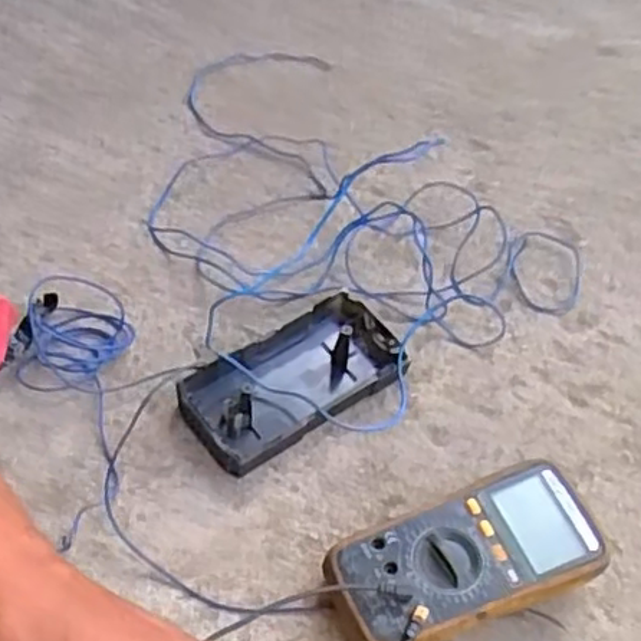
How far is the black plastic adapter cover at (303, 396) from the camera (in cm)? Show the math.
Edges: (195, 437), (382, 321)
Physical size ≈ 16.8 cm
Size in the image = sqrt((382 - 195)^2 + (437 - 321)^2) = 220 px
Focal length ≈ 860 px
Depth = focal length * physical size / size in the image = 860 * 16.8 / 220 = 65.7 cm
